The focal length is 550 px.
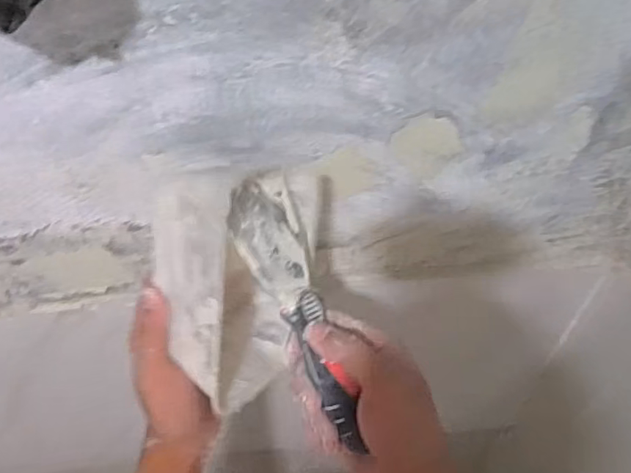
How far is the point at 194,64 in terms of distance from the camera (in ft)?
1.395

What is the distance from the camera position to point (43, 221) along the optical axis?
52.3 centimetres

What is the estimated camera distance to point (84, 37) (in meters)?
0.399

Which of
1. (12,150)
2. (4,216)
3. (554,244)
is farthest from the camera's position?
(554,244)

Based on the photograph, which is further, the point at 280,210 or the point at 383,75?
the point at 383,75

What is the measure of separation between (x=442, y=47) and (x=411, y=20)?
3.8 centimetres

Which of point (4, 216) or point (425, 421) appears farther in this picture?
point (4, 216)

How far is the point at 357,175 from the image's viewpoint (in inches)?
21.09

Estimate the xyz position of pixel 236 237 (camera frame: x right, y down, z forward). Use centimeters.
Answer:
(-5.2, 0.1, 35.0)

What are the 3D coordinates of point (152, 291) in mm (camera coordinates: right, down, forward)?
(-115, 39, 376)

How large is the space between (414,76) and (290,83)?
0.344 feet

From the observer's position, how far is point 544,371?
83.8 cm

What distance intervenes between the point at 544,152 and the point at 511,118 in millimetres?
61

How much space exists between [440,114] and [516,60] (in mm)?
72

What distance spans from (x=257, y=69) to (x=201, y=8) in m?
0.064

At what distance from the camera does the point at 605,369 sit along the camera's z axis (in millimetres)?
732

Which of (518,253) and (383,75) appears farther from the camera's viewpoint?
(518,253)

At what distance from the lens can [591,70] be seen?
48.1 centimetres

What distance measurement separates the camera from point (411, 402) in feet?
1.119

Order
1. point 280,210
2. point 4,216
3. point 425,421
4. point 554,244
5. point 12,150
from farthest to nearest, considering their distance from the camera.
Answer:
point 554,244, point 4,216, point 12,150, point 280,210, point 425,421

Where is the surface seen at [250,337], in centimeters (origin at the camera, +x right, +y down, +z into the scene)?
(-5.6, 8.5, 45.6)

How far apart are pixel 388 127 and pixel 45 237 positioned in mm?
359

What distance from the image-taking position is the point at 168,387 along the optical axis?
37.8 cm
